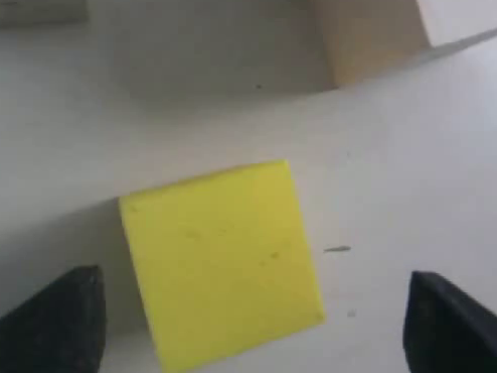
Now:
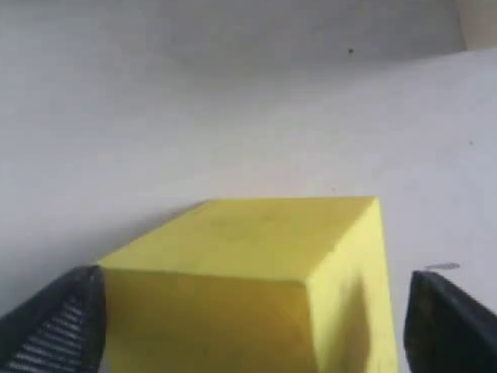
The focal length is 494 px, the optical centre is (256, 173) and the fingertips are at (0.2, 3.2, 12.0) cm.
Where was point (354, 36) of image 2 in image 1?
[259, 76]
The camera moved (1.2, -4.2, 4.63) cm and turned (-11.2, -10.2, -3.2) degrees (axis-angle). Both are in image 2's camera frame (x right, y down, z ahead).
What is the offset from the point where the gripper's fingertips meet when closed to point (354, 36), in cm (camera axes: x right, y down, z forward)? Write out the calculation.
In image 1: (259, 76)
Lens distortion: small
With the camera's turn undone = (259, 76) rotated by (11.2, 10.2, 3.2) degrees = (360, -30)
Parallax in y = -30 - 36 = -66 px
Pixels from centre = -30 - 173 = -203 px
Depth = (focal length * move down - pixels from centre * move ahead) / parallax = (494 * (-4.2) - (-203) * 4.63) / (-66) = (-2074.8 - (-939.89)) / (-66) = -1134.91 / (-66) = 17.2 cm
Right of the camera = (x - centre x) * depth / focal length = (354 - 256) * 17.2 / 494 = 3.4 cm
Down from the camera = (y - centre y) * depth / focal length = (36 - 173) * 17.2 / 494 = -4.8 cm
Offset = (right, down, depth) - fingertips = (3.4, -4.8, 17.2) - (0.2, 3.2, 12.0) = (3.2, -8.0, 5.2) cm
Would the fingertips close on that exact spot? no
